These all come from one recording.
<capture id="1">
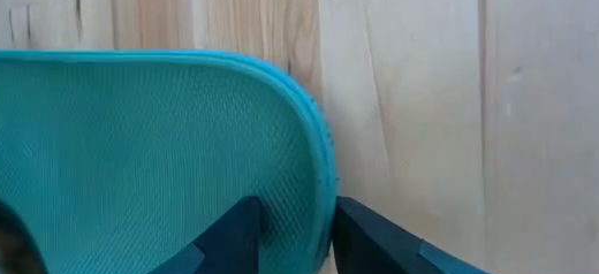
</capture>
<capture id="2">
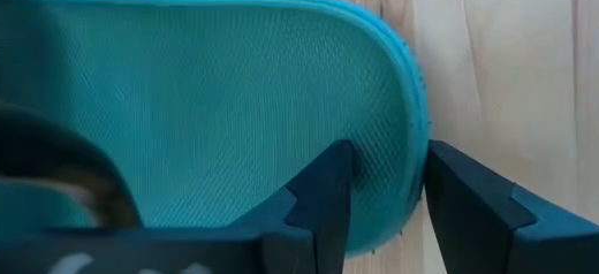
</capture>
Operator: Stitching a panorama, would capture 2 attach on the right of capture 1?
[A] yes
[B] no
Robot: B
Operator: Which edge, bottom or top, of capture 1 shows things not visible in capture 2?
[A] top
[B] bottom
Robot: A
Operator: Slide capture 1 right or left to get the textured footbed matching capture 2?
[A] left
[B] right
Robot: B
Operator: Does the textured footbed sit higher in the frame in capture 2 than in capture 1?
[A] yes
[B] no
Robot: A
